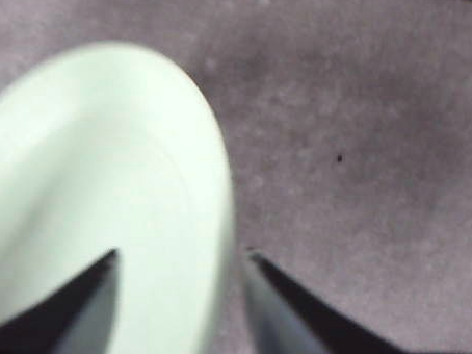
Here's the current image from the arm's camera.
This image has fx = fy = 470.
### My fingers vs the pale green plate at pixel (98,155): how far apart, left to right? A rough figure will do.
4 centimetres to the left

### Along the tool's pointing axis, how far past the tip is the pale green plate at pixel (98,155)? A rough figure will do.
10 centimetres

